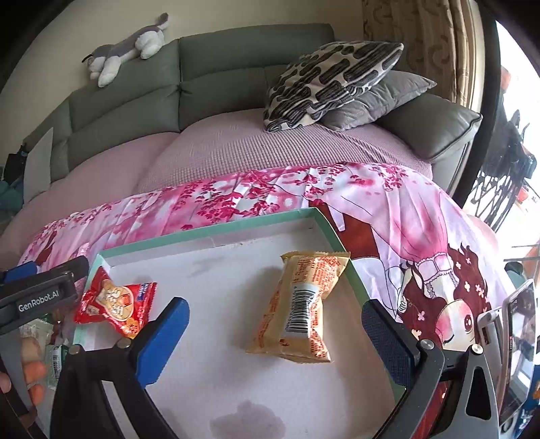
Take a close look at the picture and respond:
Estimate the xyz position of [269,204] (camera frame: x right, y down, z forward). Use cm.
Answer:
(-0.6, -4.6, 28.3)

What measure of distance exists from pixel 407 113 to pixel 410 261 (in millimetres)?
491

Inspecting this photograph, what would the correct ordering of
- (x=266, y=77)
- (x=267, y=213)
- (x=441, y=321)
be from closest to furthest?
1. (x=441, y=321)
2. (x=267, y=213)
3. (x=266, y=77)

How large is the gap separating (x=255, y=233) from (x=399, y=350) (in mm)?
191

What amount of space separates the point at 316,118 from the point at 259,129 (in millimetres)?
146

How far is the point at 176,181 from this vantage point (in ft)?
1.205

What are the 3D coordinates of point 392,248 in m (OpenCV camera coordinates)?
(0.140, 0.012, 0.216)

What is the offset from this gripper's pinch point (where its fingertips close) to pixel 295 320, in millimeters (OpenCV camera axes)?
(13, 18, 1)

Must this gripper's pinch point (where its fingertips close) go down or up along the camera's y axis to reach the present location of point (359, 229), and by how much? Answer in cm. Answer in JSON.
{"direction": "up", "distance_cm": 4.8}

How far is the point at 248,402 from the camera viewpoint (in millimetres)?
122

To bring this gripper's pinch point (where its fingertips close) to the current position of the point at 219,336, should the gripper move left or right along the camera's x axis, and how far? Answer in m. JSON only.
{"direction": "left", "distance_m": 0.048}

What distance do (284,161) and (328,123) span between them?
198 mm

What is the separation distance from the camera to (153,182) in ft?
1.273

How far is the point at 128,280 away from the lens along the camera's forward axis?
0.671 feet

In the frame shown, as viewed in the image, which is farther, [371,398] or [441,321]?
[441,321]

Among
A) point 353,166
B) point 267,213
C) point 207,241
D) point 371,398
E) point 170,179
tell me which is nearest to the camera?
point 371,398

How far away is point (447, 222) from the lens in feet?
0.771

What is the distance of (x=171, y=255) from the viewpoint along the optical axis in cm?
22.7

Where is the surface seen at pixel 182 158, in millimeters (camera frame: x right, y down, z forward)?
(-216, -189, 430)

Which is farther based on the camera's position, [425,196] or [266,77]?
[266,77]

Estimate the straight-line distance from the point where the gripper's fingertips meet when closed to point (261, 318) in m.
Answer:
0.057

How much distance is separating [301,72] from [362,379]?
0.595 meters

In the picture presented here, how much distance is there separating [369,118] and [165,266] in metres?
0.571

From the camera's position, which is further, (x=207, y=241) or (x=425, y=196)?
(x=425, y=196)

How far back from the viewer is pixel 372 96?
40.7cm

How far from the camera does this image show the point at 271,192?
0.983 feet

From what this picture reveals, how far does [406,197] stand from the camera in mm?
279
